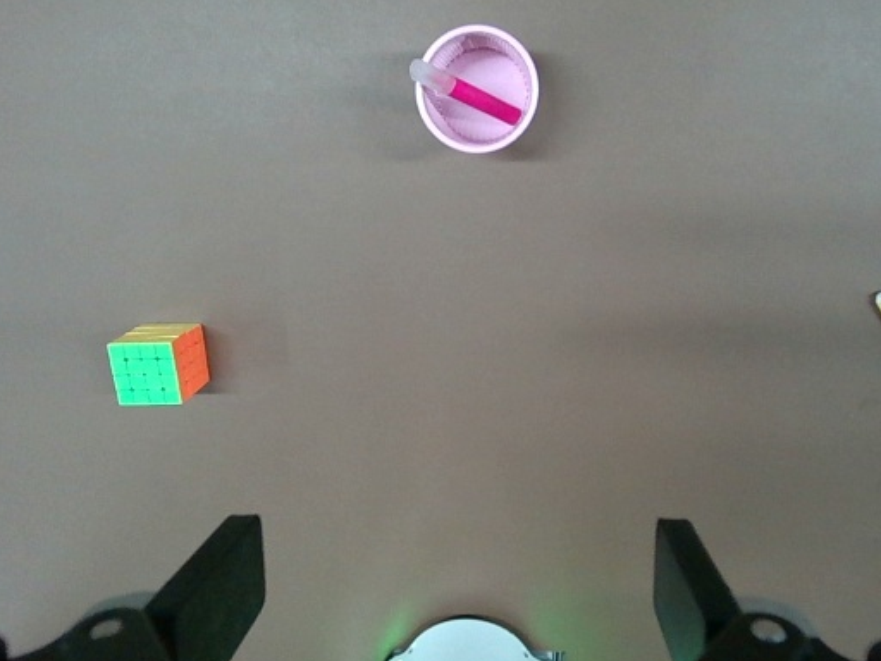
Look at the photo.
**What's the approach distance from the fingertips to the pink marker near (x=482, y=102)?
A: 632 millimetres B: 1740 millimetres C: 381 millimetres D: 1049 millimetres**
C

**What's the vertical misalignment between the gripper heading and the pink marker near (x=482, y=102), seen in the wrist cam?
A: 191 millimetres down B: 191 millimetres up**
B

